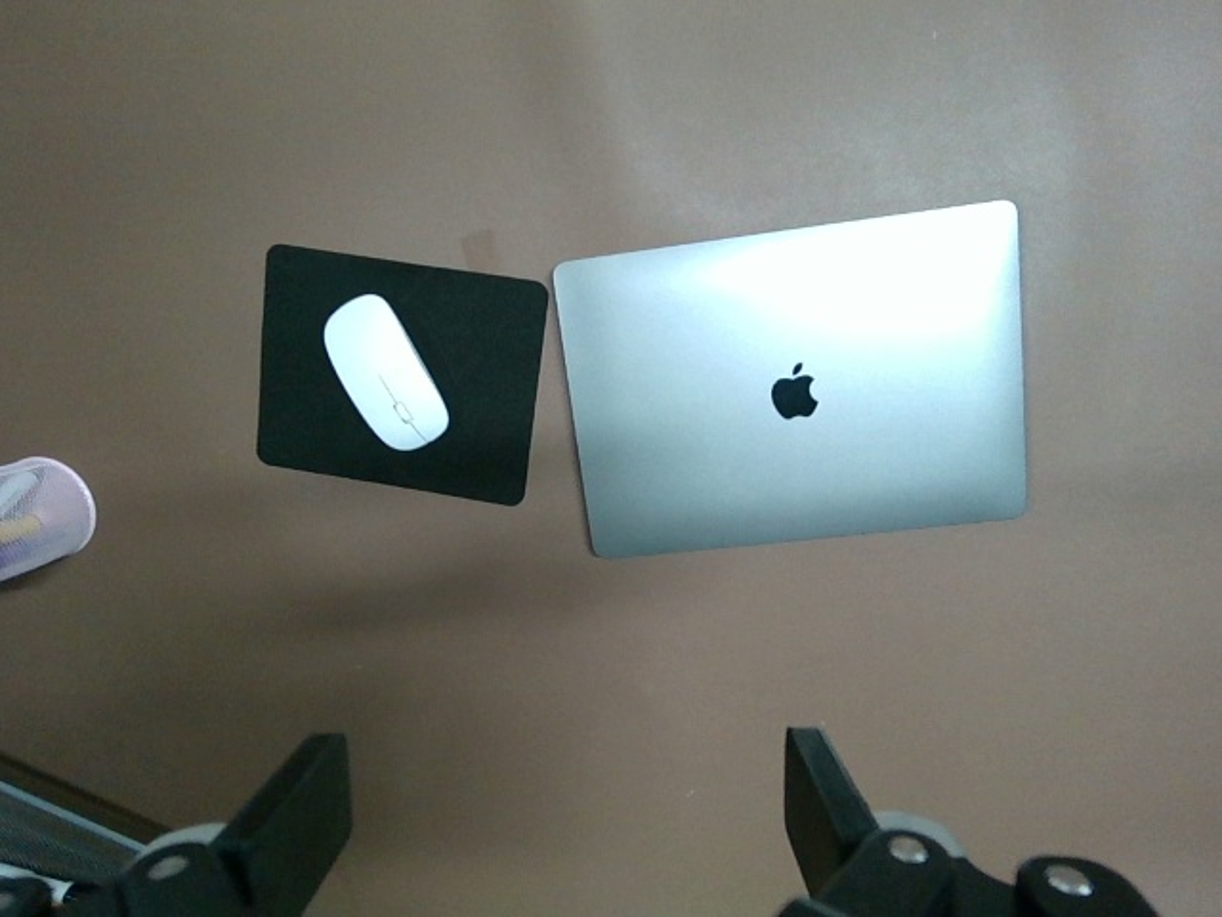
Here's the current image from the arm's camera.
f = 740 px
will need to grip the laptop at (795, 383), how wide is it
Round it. 21 cm
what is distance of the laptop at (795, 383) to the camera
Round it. 50 cm
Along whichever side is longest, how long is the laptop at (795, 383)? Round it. 30 cm
